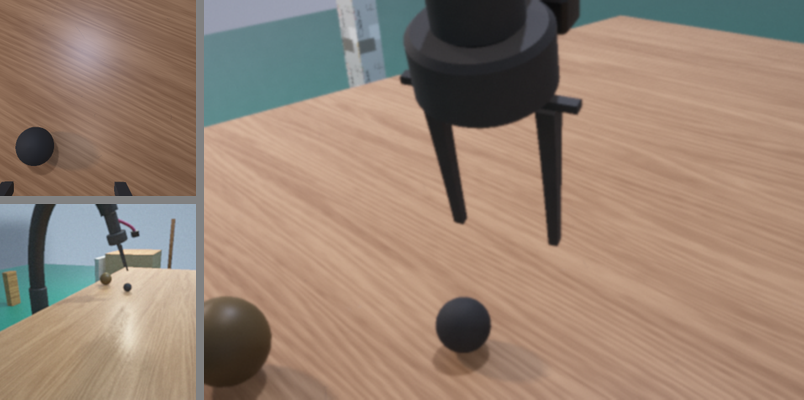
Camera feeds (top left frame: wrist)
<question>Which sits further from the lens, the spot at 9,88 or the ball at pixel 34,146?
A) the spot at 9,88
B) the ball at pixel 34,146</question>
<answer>A) the spot at 9,88</answer>
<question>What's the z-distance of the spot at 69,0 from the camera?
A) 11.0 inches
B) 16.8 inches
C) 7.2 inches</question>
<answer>A) 11.0 inches</answer>
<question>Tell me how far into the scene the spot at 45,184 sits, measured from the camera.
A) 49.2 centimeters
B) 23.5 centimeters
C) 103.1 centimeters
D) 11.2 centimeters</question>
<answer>B) 23.5 centimeters</answer>
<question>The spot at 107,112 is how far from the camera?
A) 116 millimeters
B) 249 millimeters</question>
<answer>B) 249 millimeters</answer>
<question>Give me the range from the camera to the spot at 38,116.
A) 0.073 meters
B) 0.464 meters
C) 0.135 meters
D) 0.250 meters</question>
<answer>D) 0.250 meters</answer>
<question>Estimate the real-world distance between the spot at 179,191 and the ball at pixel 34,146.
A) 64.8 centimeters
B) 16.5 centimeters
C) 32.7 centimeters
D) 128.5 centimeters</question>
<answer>B) 16.5 centimeters</answer>
